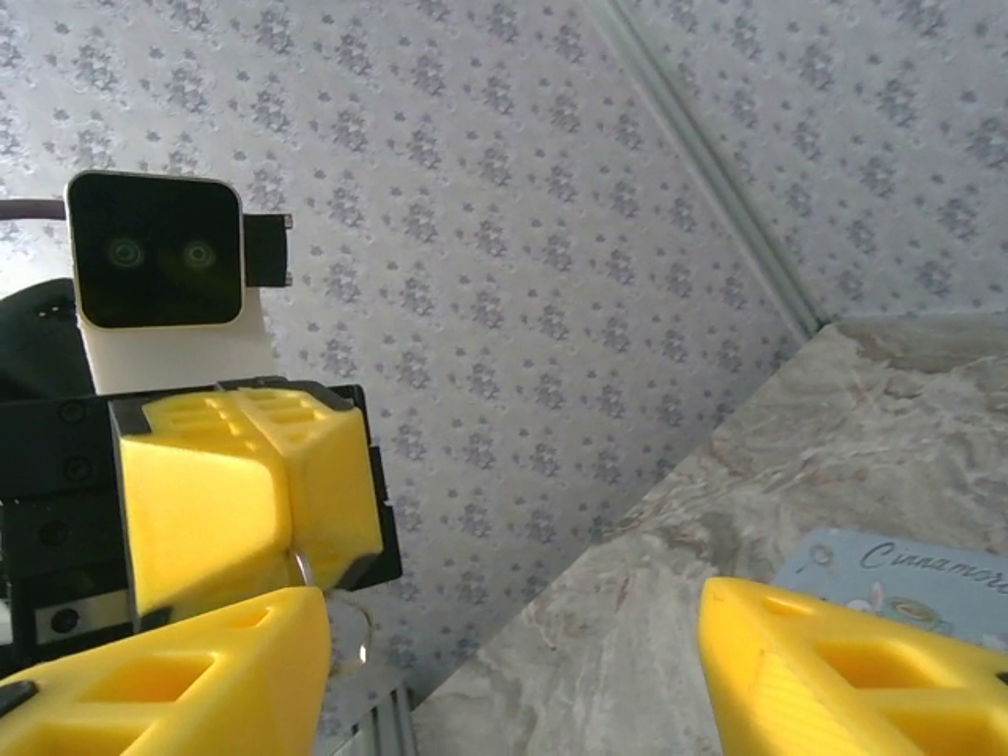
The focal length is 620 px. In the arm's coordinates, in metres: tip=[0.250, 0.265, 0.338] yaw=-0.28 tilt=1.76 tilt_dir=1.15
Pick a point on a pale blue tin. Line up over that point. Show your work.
Pale blue tin: at (906, 570)
Where the gripper would land: below the picture
Error right in the picture ~ 0.108 m
Error up in the picture ~ 0.228 m
Picture right, in the arm's axes = (cos(yaw), sin(yaw)) = (cos(-0.28), sin(-0.28)) = (0.961, -0.276)
Picture up, in the arm's axes = (-sin(yaw), cos(yaw)) = (0.276, 0.961)
Move = error right * picture right + error up * picture up = 0.108 * (0.961, -0.276) + 0.228 * (0.276, 0.961) = (0.167, 0.189) m
Goal = tip + move = (0.250, 0.265) + (0.167, 0.189) = (0.417, 0.454) m
Distance to move = sqrt(0.167**2 + 0.189**2) = 0.252 m
Lined up before moving (within 0.02 m)? 0.252 >= 0.02, so no
